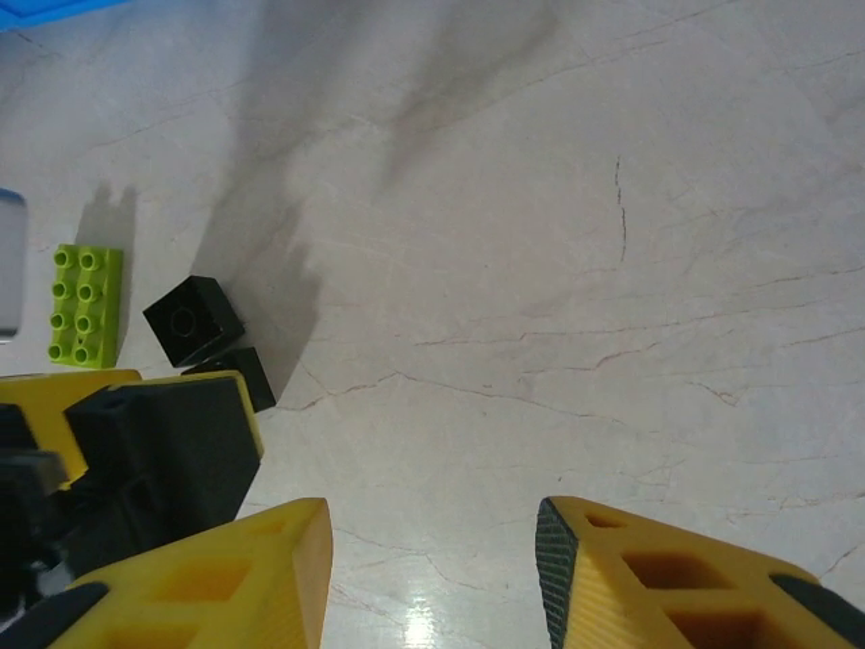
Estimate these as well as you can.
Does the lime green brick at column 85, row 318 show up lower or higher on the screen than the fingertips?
higher
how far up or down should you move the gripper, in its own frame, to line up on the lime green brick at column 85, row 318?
down: 1.6 in
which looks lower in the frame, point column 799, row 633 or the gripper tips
point column 799, row 633
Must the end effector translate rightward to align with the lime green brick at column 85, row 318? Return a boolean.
false
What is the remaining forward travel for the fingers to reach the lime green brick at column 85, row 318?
approximately 6.8 in
